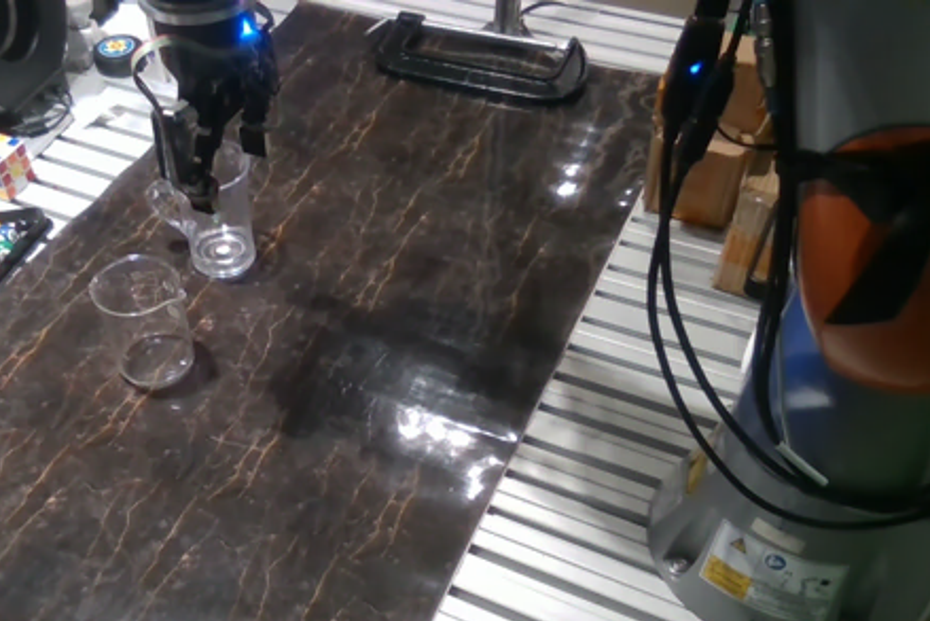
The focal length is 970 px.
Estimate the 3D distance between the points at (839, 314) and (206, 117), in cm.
47.7
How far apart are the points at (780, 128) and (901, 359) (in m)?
0.134
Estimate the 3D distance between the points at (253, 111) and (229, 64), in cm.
11.0
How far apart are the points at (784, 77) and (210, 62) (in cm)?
40.1
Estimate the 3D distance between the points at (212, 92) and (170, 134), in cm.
5.2
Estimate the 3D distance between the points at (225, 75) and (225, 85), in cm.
3.8
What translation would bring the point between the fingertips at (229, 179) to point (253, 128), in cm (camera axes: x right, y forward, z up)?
2.0, 0.5, 4.5
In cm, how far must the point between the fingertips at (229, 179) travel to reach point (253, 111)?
6.1
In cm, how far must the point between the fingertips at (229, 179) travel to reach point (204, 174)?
6.6
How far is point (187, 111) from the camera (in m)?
0.742
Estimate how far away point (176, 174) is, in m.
0.760
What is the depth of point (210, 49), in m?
0.711
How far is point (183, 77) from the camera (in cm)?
73.1
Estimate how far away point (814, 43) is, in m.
0.474
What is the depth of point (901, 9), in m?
0.439
